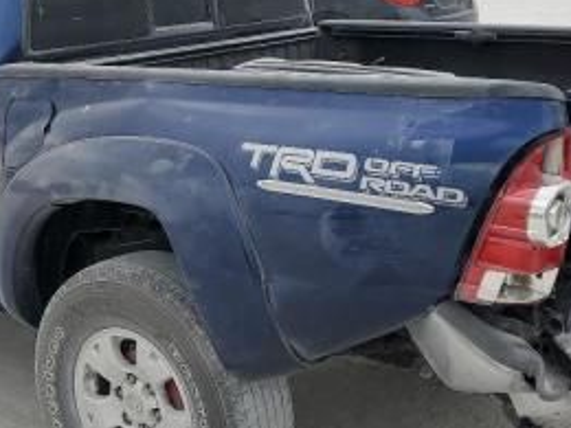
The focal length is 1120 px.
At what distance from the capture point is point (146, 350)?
324 centimetres

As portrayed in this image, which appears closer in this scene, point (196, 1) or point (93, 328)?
point (93, 328)

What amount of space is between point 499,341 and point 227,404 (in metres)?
0.76

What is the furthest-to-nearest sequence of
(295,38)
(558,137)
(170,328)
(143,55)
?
1. (295,38)
2. (143,55)
3. (170,328)
4. (558,137)

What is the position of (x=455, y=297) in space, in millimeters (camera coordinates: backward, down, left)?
(-2699, 194, -391)

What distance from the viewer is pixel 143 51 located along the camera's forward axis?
4.05 metres

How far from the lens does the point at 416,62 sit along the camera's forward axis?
16.1 feet

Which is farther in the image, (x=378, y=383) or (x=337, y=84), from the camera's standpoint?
(x=378, y=383)

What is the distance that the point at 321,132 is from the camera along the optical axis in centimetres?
275

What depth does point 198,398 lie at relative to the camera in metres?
3.09

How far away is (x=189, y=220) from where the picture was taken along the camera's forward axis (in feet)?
9.77

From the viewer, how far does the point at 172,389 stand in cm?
327

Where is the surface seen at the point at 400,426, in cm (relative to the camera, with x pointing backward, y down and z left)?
(-413, 76, -41)

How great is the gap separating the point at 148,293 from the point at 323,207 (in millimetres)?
669

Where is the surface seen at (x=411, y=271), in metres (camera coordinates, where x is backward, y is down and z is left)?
(-2.68, 0.13, -0.29)

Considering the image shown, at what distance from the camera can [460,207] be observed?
2586 millimetres

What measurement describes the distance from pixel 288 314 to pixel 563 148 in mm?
783

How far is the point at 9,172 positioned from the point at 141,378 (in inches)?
30.9

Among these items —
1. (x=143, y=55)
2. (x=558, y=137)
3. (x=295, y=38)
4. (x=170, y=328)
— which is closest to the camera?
(x=558, y=137)

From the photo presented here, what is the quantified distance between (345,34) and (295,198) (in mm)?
2280

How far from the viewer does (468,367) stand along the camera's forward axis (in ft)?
8.96

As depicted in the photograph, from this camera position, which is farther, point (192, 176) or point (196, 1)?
point (196, 1)

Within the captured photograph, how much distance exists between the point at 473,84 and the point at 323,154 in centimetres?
38
